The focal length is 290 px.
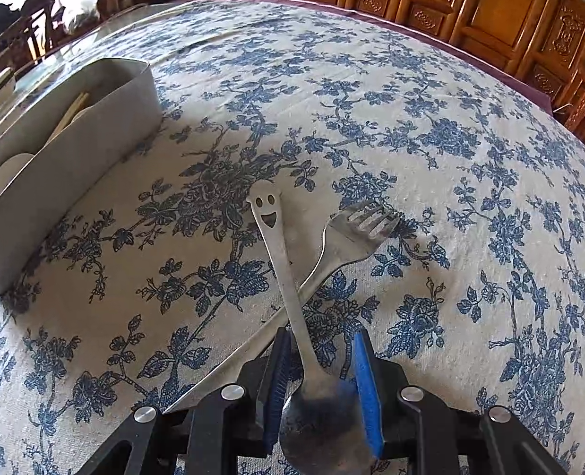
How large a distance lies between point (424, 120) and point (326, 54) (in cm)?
15.4

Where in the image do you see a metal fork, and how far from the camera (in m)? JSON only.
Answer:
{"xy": [361, 226], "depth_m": 0.147}

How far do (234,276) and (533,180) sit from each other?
27.2 centimetres

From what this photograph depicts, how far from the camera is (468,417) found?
62 millimetres

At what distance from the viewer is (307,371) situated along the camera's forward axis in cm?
10.4

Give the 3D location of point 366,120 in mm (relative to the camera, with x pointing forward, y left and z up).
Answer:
(220, -58, 97)

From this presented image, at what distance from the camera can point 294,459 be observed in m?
0.088

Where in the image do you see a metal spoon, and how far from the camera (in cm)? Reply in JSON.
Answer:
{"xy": [295, 297], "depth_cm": 12.8}

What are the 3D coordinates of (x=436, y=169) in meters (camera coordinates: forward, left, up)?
(0.193, -0.105, 0.053)

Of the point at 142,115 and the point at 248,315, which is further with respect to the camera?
the point at 142,115

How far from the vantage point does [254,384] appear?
8.1 cm

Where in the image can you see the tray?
(63, 155)

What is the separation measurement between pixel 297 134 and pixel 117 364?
0.608 feet

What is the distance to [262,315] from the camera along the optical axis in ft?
0.434

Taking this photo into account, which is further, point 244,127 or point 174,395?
point 244,127

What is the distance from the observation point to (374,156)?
19.5 centimetres

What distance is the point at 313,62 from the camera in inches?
11.07

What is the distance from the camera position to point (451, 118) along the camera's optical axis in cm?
23.8

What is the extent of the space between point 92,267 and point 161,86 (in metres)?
0.207

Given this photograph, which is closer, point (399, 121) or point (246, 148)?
point (246, 148)
